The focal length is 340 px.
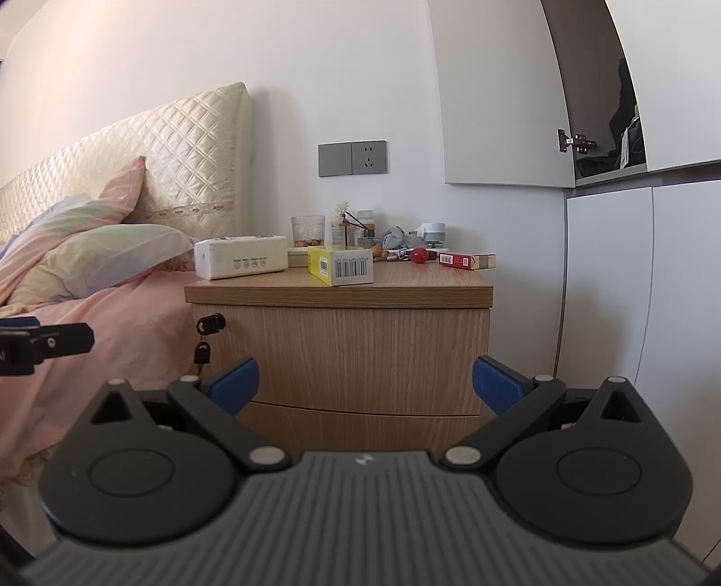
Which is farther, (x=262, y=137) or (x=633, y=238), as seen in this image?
(x=262, y=137)

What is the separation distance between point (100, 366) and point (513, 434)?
458 millimetres

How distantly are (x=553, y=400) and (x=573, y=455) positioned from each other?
2.2 cm

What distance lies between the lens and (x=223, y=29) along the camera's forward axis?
0.788 metres

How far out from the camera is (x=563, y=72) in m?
0.669

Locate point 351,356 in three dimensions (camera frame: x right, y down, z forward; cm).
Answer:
(-1.8, 9.4, 40.1)

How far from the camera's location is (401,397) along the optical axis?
40.1cm

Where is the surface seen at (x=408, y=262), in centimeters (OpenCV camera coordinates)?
(7.6, -3.0, 60.0)

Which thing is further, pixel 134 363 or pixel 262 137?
pixel 262 137

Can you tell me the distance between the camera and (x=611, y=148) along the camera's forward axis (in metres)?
0.682

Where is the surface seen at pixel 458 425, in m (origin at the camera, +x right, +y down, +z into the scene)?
(0.120, 0.191, 0.395)

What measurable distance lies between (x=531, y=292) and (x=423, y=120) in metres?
0.528

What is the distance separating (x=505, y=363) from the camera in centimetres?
84.7

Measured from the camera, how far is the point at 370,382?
15.87 inches

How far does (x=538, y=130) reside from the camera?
715 millimetres

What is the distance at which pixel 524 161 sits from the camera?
737 mm

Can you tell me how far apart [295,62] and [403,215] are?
53.8 cm

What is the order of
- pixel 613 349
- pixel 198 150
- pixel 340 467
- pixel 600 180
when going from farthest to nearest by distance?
pixel 198 150, pixel 600 180, pixel 613 349, pixel 340 467

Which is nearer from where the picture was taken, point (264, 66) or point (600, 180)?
point (600, 180)

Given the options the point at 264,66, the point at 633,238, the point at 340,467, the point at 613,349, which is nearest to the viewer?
the point at 340,467

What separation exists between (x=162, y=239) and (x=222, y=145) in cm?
31.7

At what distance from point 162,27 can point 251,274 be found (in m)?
1.139

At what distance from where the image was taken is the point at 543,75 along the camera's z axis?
682 mm
